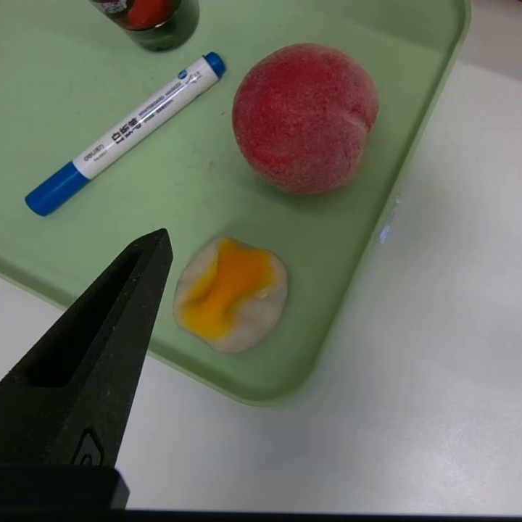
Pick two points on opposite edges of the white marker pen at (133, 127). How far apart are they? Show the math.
True size ≈ 14.5 cm
Edge pixels: (31, 209), (220, 59)
Size in the image = √((220 − 31)² + (209 − 59)²) = 241 px
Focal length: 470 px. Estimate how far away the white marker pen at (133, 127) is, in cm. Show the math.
Depth = focal length × true size / size in the image = 470 × 14.5 / 241 = 28.3 cm
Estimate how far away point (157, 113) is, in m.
0.28
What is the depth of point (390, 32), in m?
0.28
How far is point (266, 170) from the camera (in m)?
0.23
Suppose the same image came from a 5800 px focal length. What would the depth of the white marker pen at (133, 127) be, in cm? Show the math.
Depth = focal length × true size / size in the image = 5800 × 14.5 / 241 = 349.0 cm
